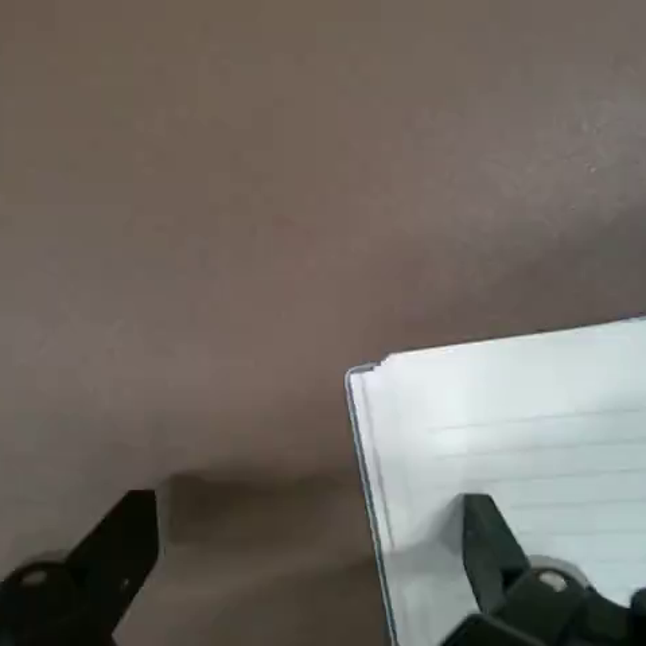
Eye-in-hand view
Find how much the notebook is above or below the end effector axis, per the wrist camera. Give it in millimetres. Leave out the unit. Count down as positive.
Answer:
-24
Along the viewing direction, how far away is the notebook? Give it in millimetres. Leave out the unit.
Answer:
140
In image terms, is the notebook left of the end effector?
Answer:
No.
